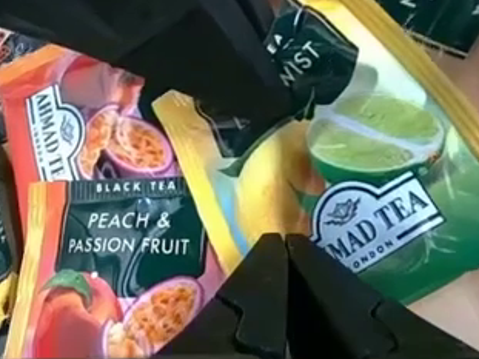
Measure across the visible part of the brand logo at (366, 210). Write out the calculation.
True span ≈ 1.6 cm
Edges: (349, 181), (391, 251)
Span in the image = √((391 - 349)² + (251 - 181)²) = 82 px
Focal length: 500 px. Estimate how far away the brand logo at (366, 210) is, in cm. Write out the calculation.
Depth = focal length · true span / span in the image = 500 · 1.6 / 82 = 9.8 cm
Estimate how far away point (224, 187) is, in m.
0.118
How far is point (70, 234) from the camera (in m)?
0.136
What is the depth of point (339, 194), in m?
0.103
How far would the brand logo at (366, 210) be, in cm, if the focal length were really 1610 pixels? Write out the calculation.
Depth = focal length · true span / span in the image = 1610 · 1.6 / 82 = 31.4 cm
